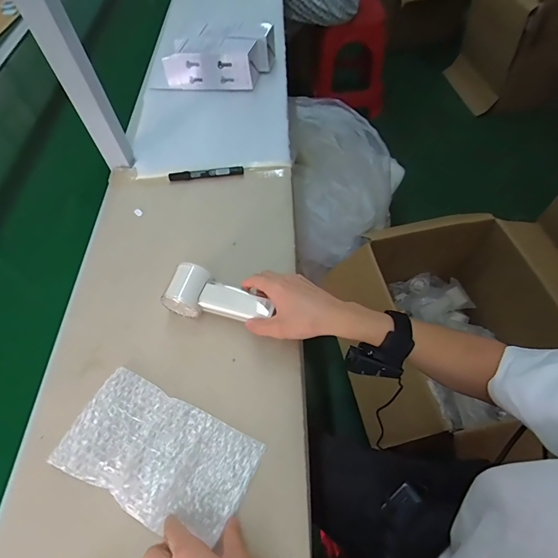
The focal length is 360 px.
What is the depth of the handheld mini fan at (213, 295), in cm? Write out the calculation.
Endpoints: (175, 270), (271, 317)
Physical size ≈ 14.4 cm
Apparent size = √((271 - 175)² + (317 - 270)²) = 107 px
Distance from the camera = focal length · physical size / apparent size = 360 · 14.4 / 107 = 48.4 cm
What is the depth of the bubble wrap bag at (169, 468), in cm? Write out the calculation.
Endpoints: (78, 414), (240, 504)
Physical size ≈ 21.0 cm
Apparent size = √((240 - 78)² + (504 - 414)²) = 185 px
Distance from the camera = focal length · physical size / apparent size = 360 · 21.0 / 185 = 40.9 cm
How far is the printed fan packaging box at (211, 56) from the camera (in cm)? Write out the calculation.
Endpoints: (161, 55), (275, 55)
Physical size ≈ 25.4 cm
Apparent size = 275 - 161 = 114 px
Distance from the camera = focal length · physical size / apparent size = 360 · 25.4 / 114 = 80.2 cm
